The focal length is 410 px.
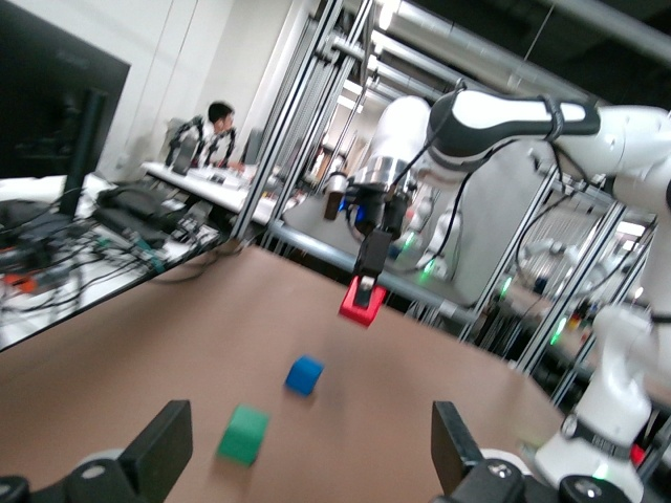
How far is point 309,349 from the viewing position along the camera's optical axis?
909 mm

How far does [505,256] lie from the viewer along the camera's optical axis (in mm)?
2212

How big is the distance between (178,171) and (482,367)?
1.635 m

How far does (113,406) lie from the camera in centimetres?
51.9

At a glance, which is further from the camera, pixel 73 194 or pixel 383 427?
pixel 73 194

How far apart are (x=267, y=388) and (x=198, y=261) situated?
20.07 inches

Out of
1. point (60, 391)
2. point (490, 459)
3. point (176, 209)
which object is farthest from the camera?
point (176, 209)

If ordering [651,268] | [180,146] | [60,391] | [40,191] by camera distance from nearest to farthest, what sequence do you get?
1. [60,391]
2. [651,268]
3. [40,191]
4. [180,146]

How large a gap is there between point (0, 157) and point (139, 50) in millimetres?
2814

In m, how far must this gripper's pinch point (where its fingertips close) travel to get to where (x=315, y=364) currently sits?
0.608

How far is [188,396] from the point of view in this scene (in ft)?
1.954

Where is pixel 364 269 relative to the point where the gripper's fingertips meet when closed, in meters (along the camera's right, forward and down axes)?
(0.048, 0.446, -0.042)

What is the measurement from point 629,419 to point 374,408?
505mm

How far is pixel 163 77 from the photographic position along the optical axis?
3.349 metres

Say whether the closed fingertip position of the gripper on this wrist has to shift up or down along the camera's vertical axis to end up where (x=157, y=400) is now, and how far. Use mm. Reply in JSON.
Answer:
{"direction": "down", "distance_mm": 140}

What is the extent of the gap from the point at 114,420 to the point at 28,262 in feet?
1.266

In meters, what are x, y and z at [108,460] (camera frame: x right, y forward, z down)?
(-0.063, 0.110, 0.056)

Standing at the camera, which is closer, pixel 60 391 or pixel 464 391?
pixel 60 391

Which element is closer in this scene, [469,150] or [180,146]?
[469,150]

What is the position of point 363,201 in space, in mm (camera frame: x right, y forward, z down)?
(40, 667, -89)

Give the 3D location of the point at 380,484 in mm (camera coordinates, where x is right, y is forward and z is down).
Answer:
(62, 605, 343)

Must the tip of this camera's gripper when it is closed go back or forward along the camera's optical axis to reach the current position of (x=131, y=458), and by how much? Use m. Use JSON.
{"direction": "back", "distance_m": 0.050}

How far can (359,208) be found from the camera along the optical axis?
0.676 m

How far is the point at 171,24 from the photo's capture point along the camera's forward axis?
322.2cm

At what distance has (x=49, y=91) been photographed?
742 millimetres

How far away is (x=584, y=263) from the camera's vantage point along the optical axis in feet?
5.167

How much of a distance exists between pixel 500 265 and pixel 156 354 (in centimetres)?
197.0
